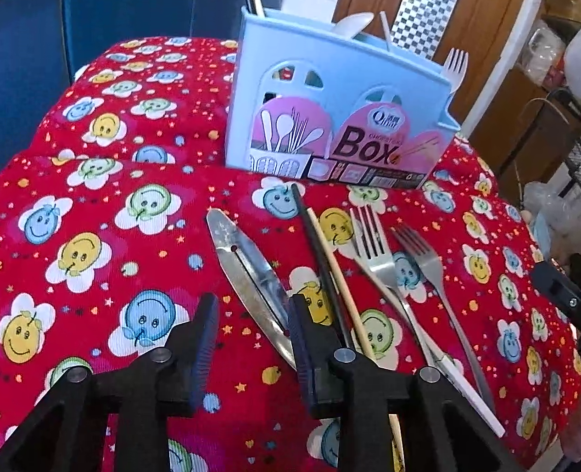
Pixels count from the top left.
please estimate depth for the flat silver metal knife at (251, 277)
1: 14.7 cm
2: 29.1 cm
1: 14.7 cm
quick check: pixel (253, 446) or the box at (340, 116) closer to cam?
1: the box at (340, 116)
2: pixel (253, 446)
2: pixel (253, 446)
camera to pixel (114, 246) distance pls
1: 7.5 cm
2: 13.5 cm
2: 13.5 cm
